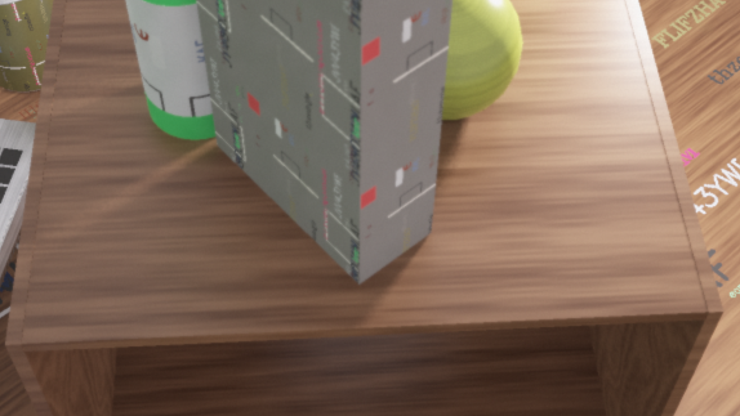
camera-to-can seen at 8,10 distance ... 94.1cm
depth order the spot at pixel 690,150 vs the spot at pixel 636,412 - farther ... the spot at pixel 690,150
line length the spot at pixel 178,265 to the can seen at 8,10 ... 54.5cm
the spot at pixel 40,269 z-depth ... 46.9cm
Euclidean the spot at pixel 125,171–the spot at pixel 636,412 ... 27.0cm
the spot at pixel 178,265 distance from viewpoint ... 47.1cm
